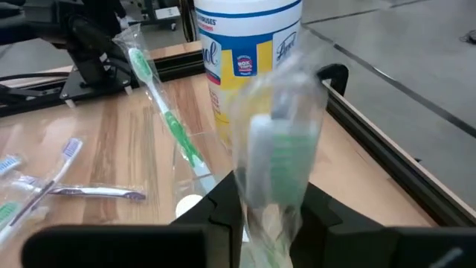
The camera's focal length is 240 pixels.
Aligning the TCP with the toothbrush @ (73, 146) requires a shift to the left.
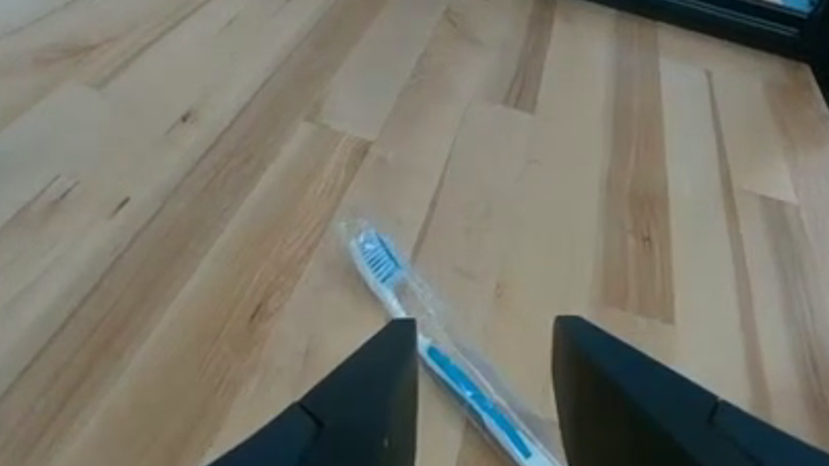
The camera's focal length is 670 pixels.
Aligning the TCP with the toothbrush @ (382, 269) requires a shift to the left.
